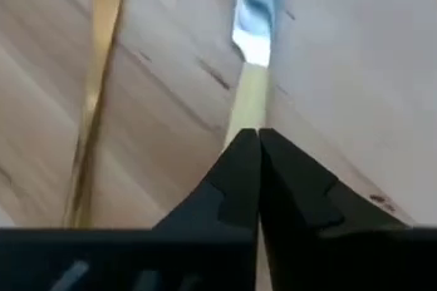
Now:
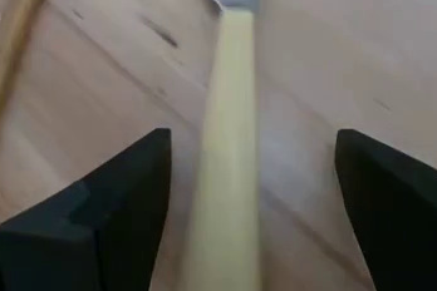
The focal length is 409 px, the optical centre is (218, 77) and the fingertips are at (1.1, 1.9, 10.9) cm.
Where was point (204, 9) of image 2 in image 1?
[238, 56]
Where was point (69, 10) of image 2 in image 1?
[137, 51]
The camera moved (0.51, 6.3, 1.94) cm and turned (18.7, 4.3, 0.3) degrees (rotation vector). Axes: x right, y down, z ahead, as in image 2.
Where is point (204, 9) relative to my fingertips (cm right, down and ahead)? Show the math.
Same point in image 1: (238, 56)
Lens distortion: small
With the camera's turn undone = (238, 56) rotated by (-18.7, -4.3, -0.3) degrees = (207, 192)
Disparity in y = 192 − 9 = 183 px
Pixels from centre = 192 − 77 = 115 px
Depth = (focal length × move down − pixels from centre × move ahead) ÷ disparity = (409 × 6.3 − 115 × 1.94) ÷ 183 = (2576.7 − 223.1) ÷ 183 = 2353.6 ÷ 183 = 12.9 cm
Right of the camera = (x − centre x) × depth ÷ focal length = (204 − 218) × 12.9 ÷ 409 = -0.4 cm
Down from the camera = (y − centre y) × depth ÷ focal length = (9 − 77) × 12.9 ÷ 409 = -2.1 cm
Offset = (right, down, depth) − fingertips = (-0.4, -2.1, 12.9) − (1.1, 1.9, 10.9) = (-1.5, -4.0, 2.0) cm
Is that point where the fingertips would close? no
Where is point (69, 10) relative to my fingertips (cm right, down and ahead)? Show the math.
Same point in image 1: (137, 51)
Lens distortion: small
With the camera's turn undone = (137, 51) rotated by (-18.7, -4.3, -0.3) degrees = (101, 188)
Disparity in y = 188 − 10 = 178 px
Pixels from centre = 188 − 77 = 111 px
Depth = (focal length × move down − pixels from centre × move ahead) ÷ disparity = (409 × 6.3 − 111 × 1.94) ÷ 178 = (2576.7 − 215.34) ÷ 178 = 2361.36 ÷ 178 = 13.3 cm
Right of the camera = (x − centre x) × depth ÷ focal length = (69 − 218) × 13.3 ÷ 409 = -4.8 cm
Down from the camera = (y − centre y) × depth ÷ focal length = (10 − 77) × 13.3 ÷ 409 = -2.2 cm
Offset = (right, down, depth) − fingertips = (-4.8, -2.2, 13.3) − (1.1, 1.9, 10.9) = (-5.9, -4.1, 2.4) cm
Is that point where the fingertips would close? no
